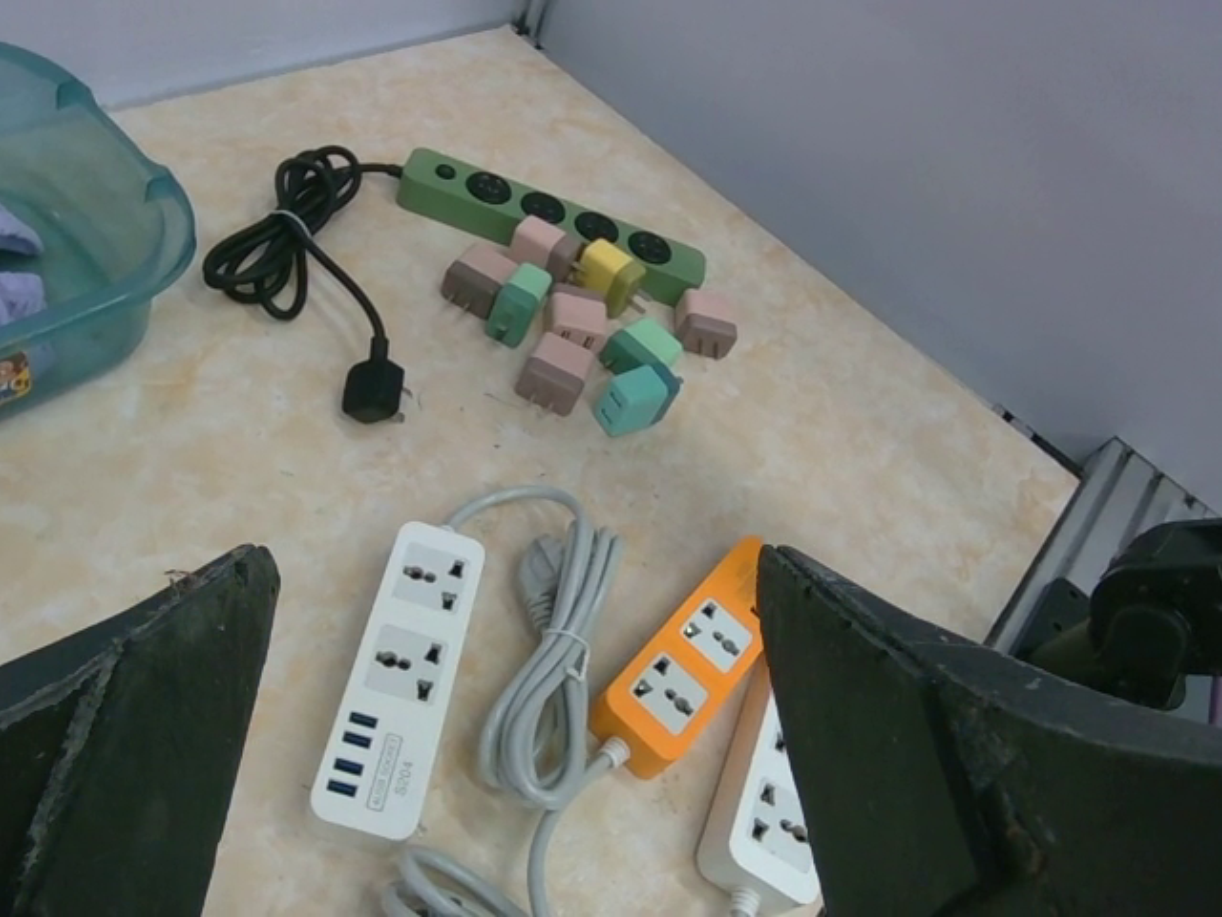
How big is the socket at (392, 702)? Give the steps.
True size ≈ 15.5 cm
Edges: (358, 830), (440, 527)
Size in pixels = √((440 − 358)² + (830 − 527)²) = 314 px
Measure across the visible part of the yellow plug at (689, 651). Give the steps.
True size ≈ 4.8 cm
Edges: (662, 627), (731, 687)
Size in pixels = √((731 − 662)² + (687 − 627)²) = 91 px
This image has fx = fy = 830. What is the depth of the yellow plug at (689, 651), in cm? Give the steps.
Depth = focal length × true size ÷ size in pixels = 830 × 4.8 ÷ 91 = 43.8 cm
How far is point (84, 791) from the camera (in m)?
0.08
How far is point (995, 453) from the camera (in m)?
0.67
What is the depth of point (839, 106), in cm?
75.3
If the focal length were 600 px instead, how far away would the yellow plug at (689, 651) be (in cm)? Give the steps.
Depth = focal length × true size ÷ size in pixels = 600 × 4.8 ÷ 91 = 31.6 cm
